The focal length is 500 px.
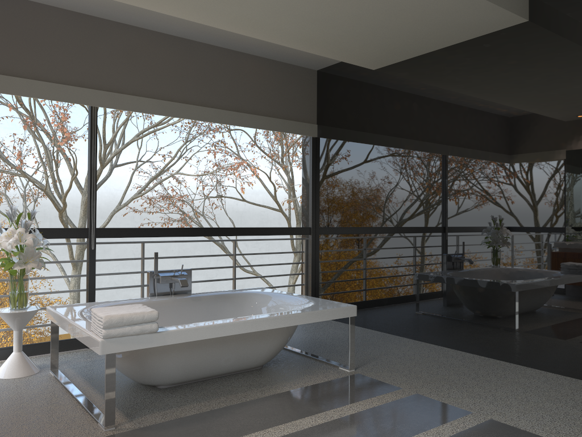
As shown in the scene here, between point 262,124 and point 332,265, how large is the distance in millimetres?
1809

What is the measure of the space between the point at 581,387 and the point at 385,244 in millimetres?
2198

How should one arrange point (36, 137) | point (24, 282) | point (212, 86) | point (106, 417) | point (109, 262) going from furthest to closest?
point (36, 137)
point (109, 262)
point (212, 86)
point (24, 282)
point (106, 417)

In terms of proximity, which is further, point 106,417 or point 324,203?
point 324,203

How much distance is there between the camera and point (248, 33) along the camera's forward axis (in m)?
4.39

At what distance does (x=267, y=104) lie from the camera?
225 inches

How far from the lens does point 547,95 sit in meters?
3.94

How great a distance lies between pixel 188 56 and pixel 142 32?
0.50 m

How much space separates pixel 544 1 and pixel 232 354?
142 inches

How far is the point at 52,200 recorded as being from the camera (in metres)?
15.1

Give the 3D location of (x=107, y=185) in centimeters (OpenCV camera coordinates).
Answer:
(-225, -35, 618)

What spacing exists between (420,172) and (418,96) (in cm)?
75

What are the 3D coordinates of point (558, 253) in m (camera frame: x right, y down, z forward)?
(2.05, 0.31, 3.86)

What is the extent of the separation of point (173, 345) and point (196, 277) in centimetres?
348

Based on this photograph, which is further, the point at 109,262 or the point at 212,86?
the point at 109,262

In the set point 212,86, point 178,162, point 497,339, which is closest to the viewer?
point 497,339

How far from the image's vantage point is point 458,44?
4.59 metres

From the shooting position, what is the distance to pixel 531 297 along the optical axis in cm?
402

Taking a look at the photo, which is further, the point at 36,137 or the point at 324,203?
the point at 36,137

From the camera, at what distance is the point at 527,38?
13.4 ft

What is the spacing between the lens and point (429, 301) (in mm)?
4794

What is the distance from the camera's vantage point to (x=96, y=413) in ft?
9.70

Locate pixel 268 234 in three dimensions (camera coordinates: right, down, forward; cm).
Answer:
(-26, 24, 575)
